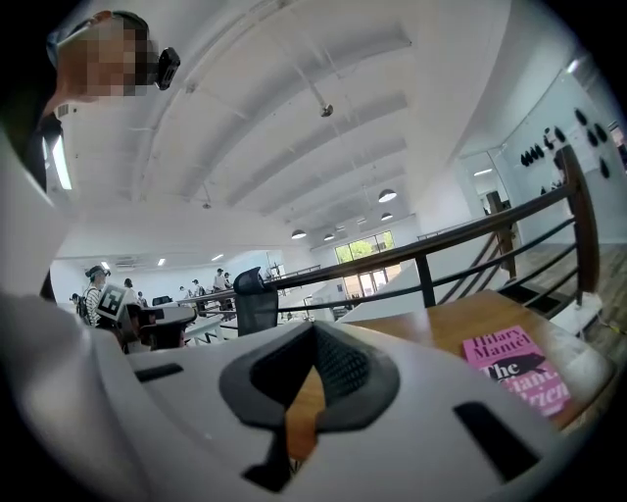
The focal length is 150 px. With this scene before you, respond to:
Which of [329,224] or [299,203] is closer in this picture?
[299,203]

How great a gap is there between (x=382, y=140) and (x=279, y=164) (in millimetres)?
2792

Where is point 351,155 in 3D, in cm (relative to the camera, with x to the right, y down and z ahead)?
(105.4, -259.5, 363.0)

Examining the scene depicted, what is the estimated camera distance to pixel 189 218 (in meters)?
3.772

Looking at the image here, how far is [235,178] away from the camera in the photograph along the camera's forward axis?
11.336 feet

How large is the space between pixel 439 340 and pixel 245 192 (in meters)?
4.761

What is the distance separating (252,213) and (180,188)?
8.708 ft

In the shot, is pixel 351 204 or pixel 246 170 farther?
pixel 351 204

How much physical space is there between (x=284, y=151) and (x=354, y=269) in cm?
344.6

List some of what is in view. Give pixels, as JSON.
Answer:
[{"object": "pink book", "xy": [511, 372]}]

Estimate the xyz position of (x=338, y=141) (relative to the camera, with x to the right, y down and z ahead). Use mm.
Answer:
(609, -2583, 3075)

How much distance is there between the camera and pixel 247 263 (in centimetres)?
530.5

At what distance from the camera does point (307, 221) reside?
6052 millimetres

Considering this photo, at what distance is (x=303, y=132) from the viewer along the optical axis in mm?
2685

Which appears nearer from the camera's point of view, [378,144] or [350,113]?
[350,113]

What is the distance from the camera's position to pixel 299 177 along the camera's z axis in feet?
13.587

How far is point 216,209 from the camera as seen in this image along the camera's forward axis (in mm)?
4222

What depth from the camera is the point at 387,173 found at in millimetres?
4434
